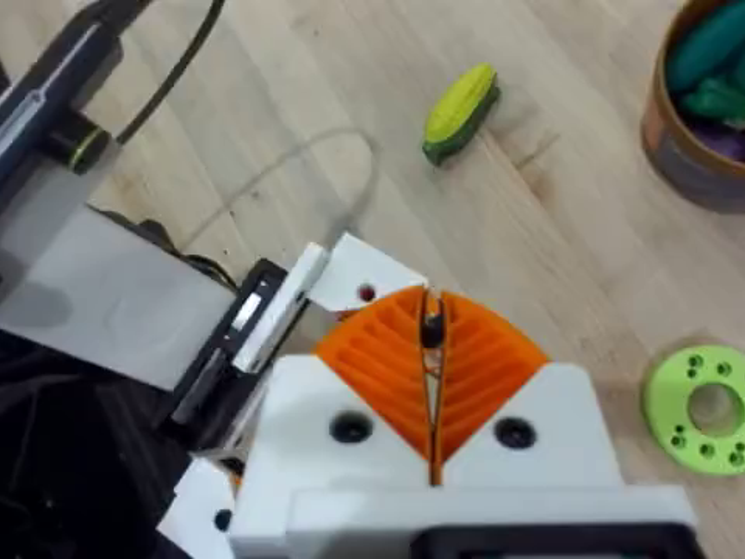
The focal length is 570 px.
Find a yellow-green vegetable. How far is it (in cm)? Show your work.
Pixel: (460, 107)
Edges: (428, 159), (490, 66)
Apparent size = √((490 - 428)² + (159 - 66)²) = 112 px
Physical size ≈ 8.9 cm
Distance = focal length · physical size / apparent size = 570 · 8.9 / 112 = 45.3 cm
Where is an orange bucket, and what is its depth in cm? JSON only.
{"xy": [720, 163], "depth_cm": 34.8}
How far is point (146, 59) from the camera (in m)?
0.556
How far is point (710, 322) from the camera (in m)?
0.418
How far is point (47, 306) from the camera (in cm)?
23.4
